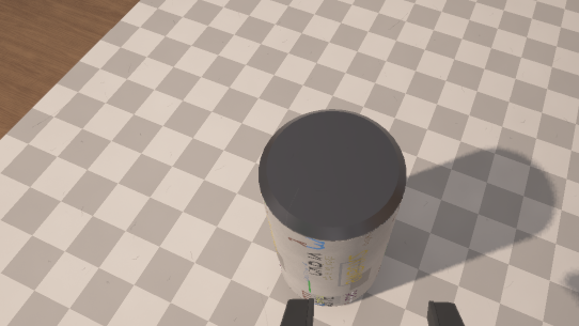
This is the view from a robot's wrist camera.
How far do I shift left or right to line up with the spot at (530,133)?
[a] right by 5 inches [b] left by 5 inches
[a]

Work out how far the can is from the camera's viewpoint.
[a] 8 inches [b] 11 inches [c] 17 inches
[a]

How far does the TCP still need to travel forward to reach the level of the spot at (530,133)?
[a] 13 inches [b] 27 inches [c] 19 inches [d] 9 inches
[d]

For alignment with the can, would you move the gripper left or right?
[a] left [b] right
[a]

